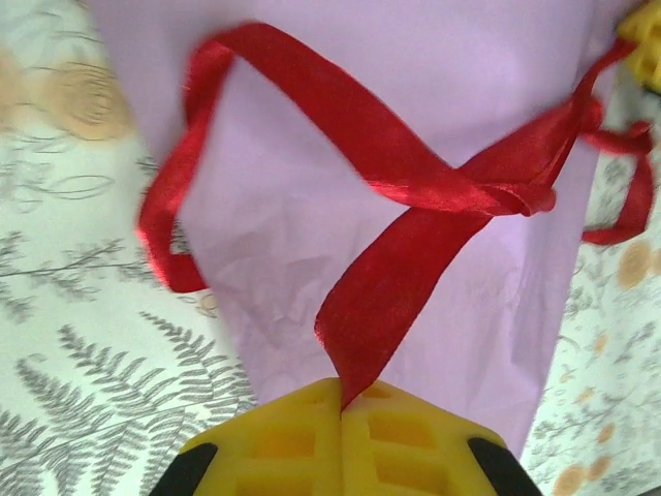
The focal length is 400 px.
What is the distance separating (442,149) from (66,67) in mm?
166

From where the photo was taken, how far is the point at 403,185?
0.563 ft

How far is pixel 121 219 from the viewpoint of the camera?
0.16 metres

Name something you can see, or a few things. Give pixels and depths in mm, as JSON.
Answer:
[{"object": "lilac paper", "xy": [414, 83], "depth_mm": 193}, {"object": "twisted knot", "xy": [496, 191], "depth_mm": 206}]

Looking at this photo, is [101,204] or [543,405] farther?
[543,405]

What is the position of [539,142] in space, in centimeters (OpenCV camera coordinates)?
(11.7, -6.0, 22.7)

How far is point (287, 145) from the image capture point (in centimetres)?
17.2

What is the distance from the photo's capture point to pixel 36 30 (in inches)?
5.22

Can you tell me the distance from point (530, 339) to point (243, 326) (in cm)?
20.0

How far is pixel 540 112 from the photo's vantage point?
0.755 feet

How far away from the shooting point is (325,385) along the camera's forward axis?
0.09m

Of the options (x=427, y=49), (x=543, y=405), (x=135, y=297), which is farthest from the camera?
(x=543, y=405)

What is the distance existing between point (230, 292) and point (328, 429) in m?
0.12

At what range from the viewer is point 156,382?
0.589 feet

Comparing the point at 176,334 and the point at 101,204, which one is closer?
the point at 101,204

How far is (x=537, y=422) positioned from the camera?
31.0 centimetres

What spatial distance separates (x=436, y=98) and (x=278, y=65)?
8.4 cm

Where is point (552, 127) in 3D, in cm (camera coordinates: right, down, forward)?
(12.5, -7.0, 22.9)
